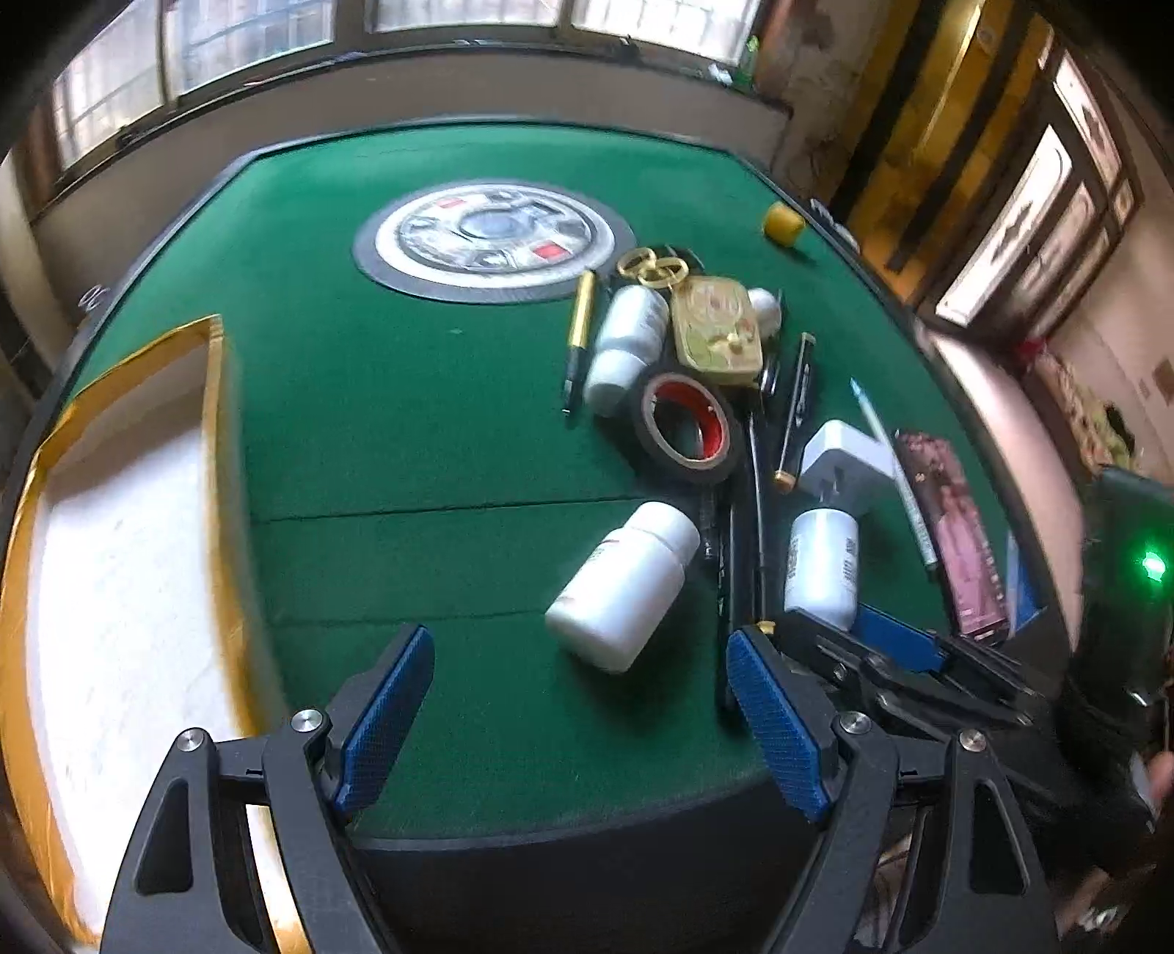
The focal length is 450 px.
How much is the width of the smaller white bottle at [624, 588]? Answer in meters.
~0.035m
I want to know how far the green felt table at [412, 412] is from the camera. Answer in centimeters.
~20.4cm
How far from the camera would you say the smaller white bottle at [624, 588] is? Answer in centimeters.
~15.4cm
